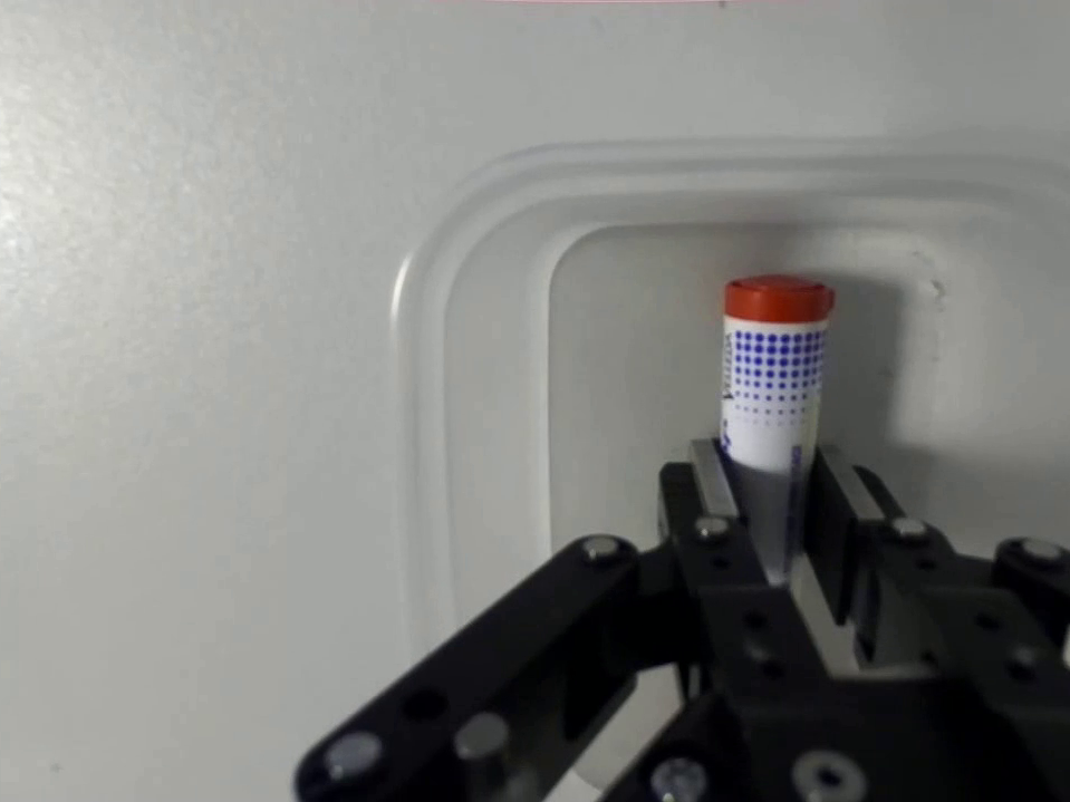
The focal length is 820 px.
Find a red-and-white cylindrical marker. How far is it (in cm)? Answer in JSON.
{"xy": [777, 305], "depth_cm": 15.1}
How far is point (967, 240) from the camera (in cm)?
16.6
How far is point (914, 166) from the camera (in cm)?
16.3
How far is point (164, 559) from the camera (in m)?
0.20
